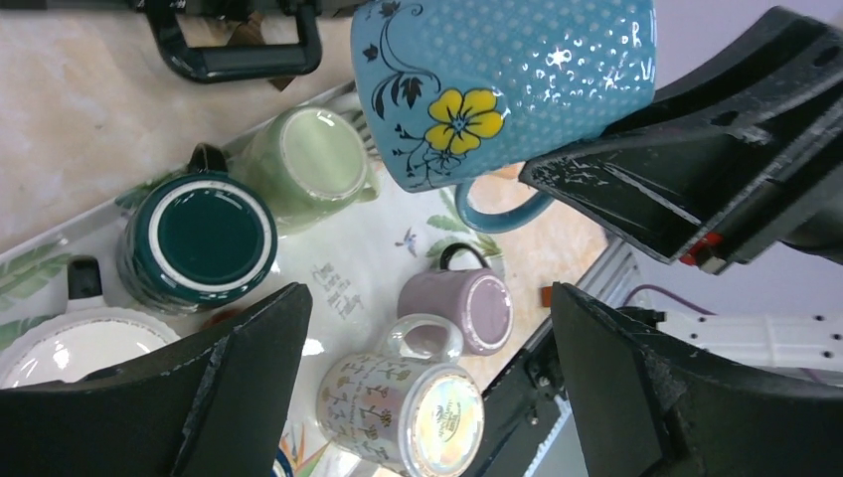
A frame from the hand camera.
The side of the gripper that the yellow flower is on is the right.
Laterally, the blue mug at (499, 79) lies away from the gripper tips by 24 mm to the right.
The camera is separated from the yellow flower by 155 mm.
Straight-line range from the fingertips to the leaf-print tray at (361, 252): 287 mm.
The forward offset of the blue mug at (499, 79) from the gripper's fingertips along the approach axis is 56 mm.
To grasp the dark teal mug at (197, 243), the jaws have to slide left.
